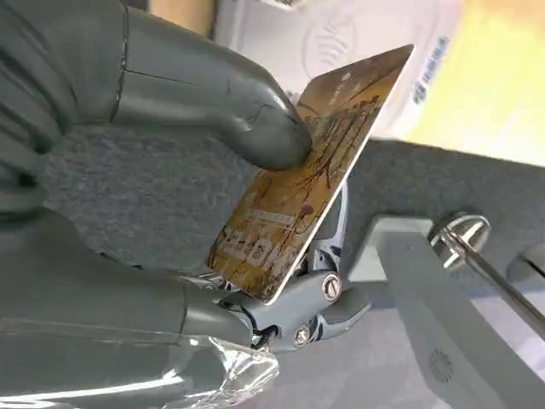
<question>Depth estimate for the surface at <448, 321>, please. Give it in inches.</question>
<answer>41.9 inches.</answer>
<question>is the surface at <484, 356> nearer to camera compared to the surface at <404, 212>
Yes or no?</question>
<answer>Yes.</answer>
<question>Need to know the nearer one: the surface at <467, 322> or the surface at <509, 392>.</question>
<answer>The surface at <509, 392>.</answer>
